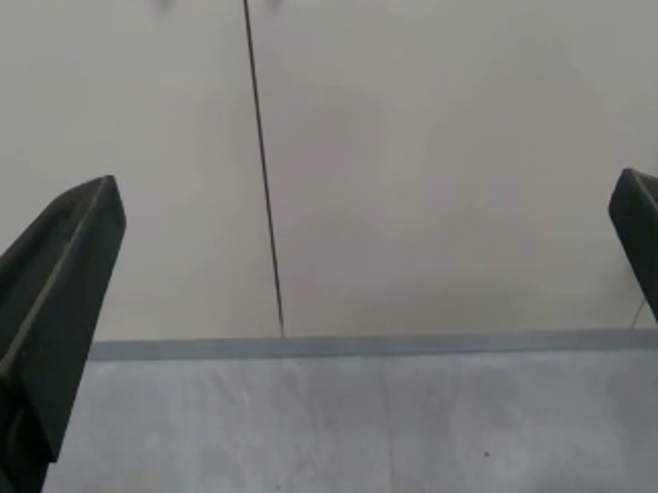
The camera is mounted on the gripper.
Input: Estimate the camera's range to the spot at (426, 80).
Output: 20.3 inches
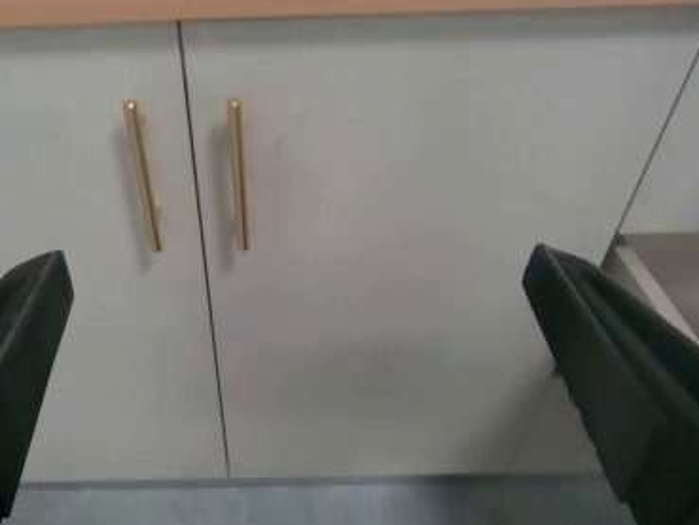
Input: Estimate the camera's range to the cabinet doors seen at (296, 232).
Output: 22.4 inches
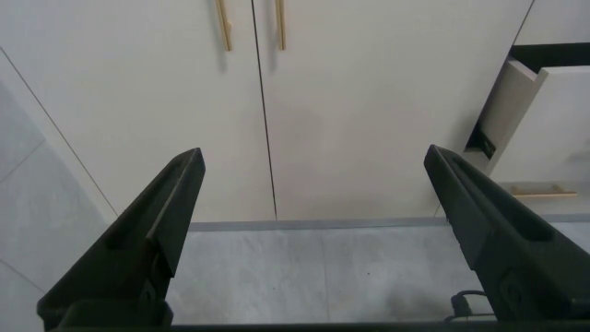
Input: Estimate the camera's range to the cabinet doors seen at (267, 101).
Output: 20.3 inches
